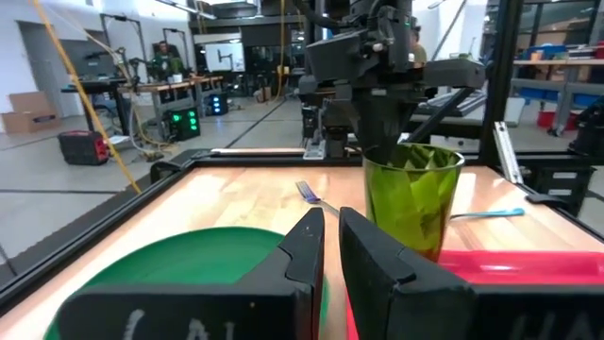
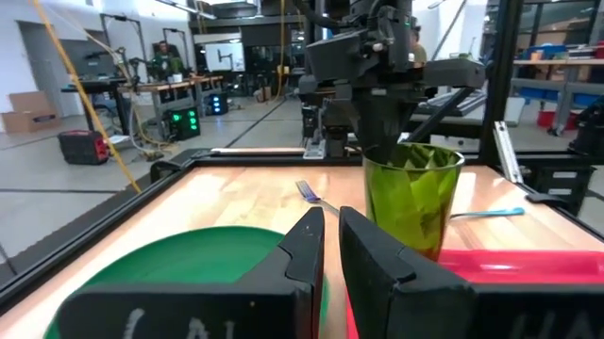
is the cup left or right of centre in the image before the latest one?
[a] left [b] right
b

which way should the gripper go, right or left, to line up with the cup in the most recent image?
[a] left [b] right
b

